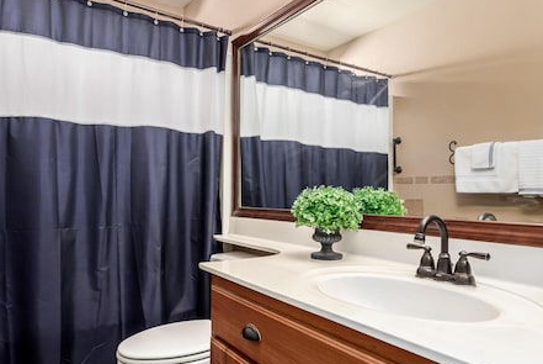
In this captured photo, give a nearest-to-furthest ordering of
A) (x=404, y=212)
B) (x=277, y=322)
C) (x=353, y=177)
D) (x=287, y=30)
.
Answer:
1. (x=277, y=322)
2. (x=404, y=212)
3. (x=353, y=177)
4. (x=287, y=30)

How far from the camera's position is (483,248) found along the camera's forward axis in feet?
3.31

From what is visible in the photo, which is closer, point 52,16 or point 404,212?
point 404,212

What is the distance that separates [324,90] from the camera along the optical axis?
1721 mm

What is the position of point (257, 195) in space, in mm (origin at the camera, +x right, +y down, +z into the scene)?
(-75, 78, 1972)

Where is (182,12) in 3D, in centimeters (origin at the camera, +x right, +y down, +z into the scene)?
(-65, -122, 266)

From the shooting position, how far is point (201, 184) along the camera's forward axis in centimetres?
197

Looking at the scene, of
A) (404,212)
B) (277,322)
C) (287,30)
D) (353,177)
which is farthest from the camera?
(287,30)

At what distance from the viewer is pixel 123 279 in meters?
1.74

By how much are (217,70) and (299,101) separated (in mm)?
529

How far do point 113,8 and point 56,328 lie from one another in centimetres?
152

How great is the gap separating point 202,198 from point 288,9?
1041 millimetres

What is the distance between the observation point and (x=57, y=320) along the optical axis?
1562mm

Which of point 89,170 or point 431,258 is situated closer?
point 431,258

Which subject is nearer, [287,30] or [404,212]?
[404,212]

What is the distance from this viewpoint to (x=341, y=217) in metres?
1.27

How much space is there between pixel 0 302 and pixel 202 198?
1000 mm

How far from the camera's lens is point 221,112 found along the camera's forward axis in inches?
80.2

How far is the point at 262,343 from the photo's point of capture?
916 millimetres

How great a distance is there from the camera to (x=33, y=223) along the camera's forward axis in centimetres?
155

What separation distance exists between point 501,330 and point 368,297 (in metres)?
0.47

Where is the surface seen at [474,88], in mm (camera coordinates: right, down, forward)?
(617, -282, 1107)

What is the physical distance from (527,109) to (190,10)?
228 centimetres
